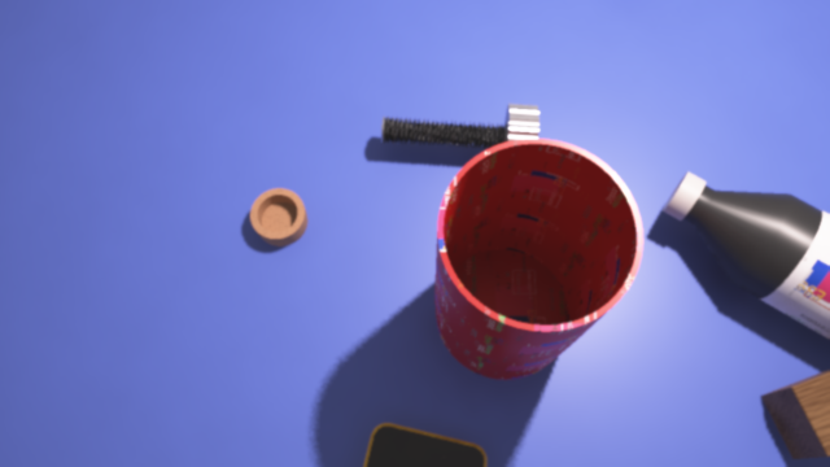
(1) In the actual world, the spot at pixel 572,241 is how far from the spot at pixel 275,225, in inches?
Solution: approx. 8.1 inches
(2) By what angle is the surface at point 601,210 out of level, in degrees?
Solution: approx. 90 degrees
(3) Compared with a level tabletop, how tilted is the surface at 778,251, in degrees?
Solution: approx. 31 degrees
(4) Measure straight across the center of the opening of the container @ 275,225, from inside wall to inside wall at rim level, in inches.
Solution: approx. 1.1 inches
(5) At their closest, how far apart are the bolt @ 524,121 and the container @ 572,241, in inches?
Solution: approx. 1.9 inches
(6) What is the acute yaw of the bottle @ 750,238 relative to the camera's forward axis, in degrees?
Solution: approx. 55 degrees
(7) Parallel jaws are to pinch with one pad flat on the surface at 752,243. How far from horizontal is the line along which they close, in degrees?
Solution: approx. 44 degrees
